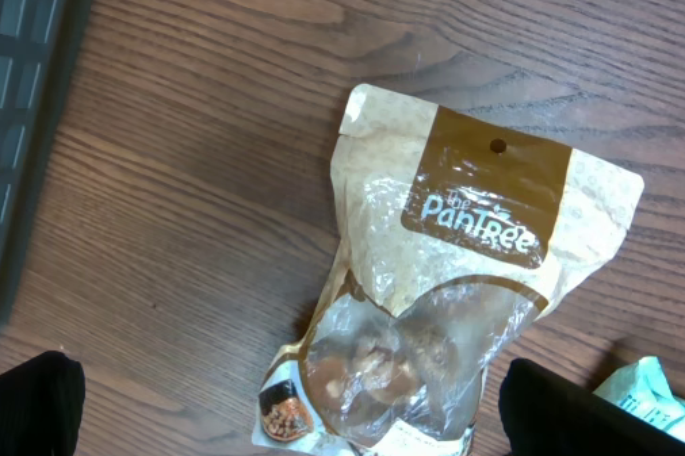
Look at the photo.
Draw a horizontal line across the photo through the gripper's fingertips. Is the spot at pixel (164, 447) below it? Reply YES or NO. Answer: YES
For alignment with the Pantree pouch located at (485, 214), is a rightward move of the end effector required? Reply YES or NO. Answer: YES
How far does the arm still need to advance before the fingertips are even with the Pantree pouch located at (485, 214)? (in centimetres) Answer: 12.2
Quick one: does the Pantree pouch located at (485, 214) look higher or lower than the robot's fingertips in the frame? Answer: higher
